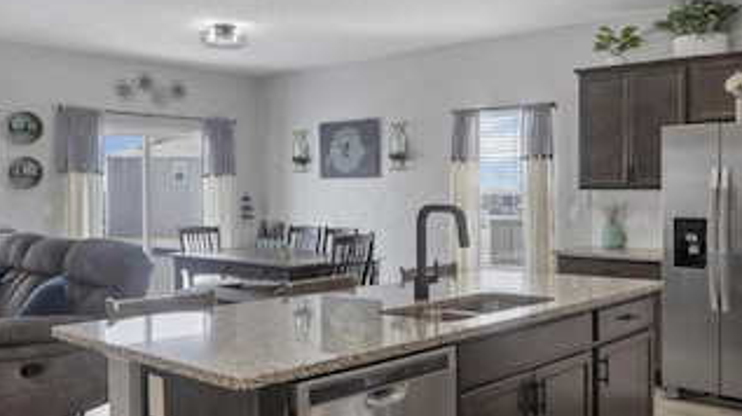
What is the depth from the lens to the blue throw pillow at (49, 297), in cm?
436.3
